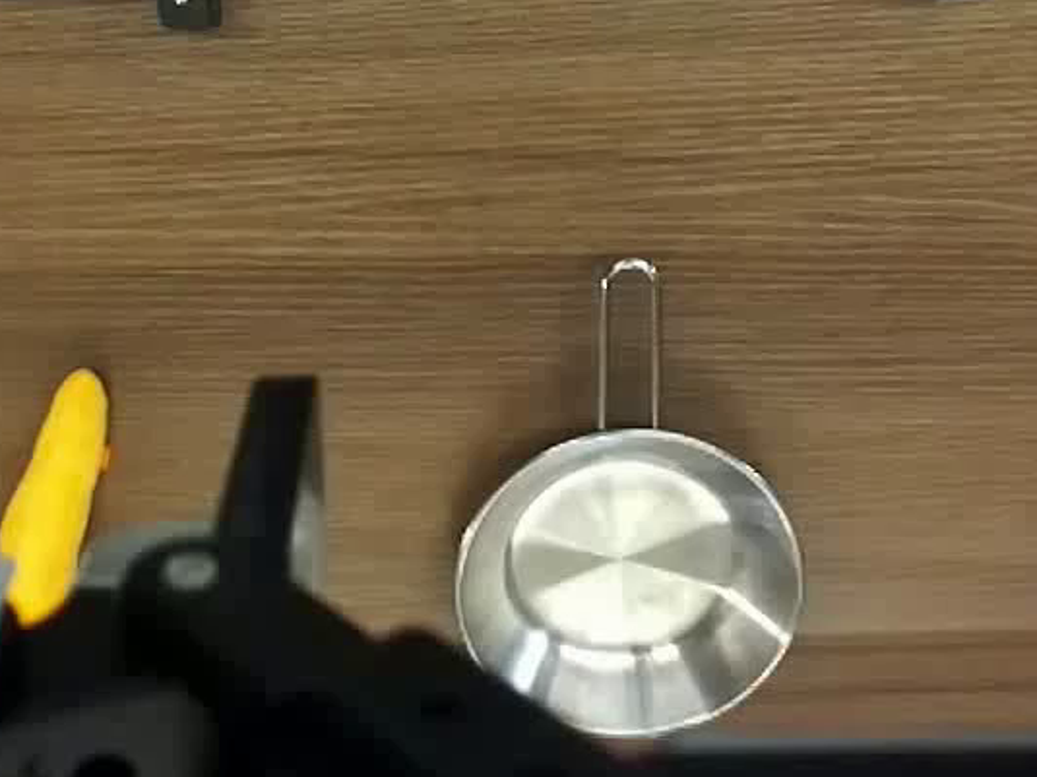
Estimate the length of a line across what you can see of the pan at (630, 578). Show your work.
Real span ≈ 11.7 cm
Edge pixels: (536, 455), (806, 592)
Span in pixels = √((806 − 536)² + (592 − 455)²) = 303 px
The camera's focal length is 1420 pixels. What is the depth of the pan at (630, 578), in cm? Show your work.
Distance from the camera = focal length × real span ÷ span in pixels = 1420 × 11.7 ÷ 303 = 54.8 cm
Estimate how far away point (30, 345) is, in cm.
55.4
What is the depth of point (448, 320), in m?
0.56
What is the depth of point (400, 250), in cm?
54.3
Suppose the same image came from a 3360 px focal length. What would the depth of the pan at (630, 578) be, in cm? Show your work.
Distance from the camera = focal length × real span ÷ span in pixels = 3360 × 11.7 ÷ 303 = 129.7 cm
